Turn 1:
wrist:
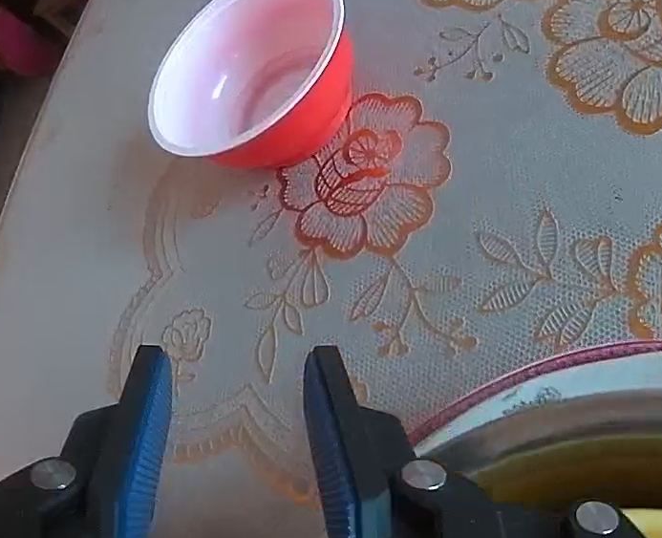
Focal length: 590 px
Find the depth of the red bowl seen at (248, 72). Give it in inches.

Along the camera's viewing axis, the red bowl seen at (248, 72) is 12.3 inches out.

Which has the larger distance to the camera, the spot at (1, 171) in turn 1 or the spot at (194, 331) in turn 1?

Seen from the camera, of the spot at (1, 171) in turn 1 and the spot at (194, 331) in turn 1 the further one is the spot at (1, 171) in turn 1.

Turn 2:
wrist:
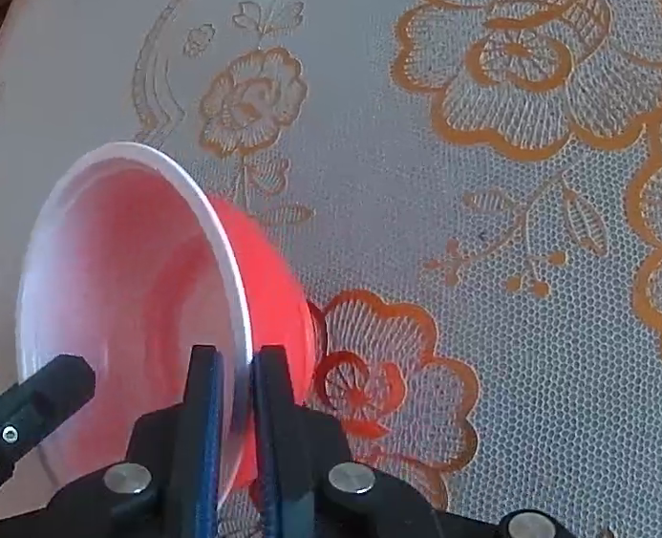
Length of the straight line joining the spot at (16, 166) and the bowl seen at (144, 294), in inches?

The bowl seen at (144, 294) lies at a distance from the spot at (16, 166) of about 8.2 inches.

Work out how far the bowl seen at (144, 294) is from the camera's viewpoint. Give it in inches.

The depth of the bowl seen at (144, 294) is 7.3 inches.

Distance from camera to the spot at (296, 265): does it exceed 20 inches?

No

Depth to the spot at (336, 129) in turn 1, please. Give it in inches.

The distance from the camera to the spot at (336, 129) in turn 1 comes out to 11.2 inches.

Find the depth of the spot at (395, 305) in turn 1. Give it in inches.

The distance from the camera to the spot at (395, 305) in turn 1 is 9.3 inches.

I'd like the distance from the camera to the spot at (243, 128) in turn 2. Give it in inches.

The z-distance from the camera to the spot at (243, 128) in turn 2 is 9.6 inches.

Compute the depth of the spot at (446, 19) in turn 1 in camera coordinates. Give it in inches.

The camera sees the spot at (446, 19) in turn 1 at a depth of 10.8 inches.

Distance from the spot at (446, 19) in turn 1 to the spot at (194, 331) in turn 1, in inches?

Measured point to point, the spot at (194, 331) in turn 1 and the spot at (446, 19) in turn 1 are 7.9 inches apart.

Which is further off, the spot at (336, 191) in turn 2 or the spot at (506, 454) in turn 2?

As for the spot at (336, 191) in turn 2 and the spot at (506, 454) in turn 2, the farther away is the spot at (336, 191) in turn 2.

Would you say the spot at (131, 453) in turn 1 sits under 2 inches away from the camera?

No

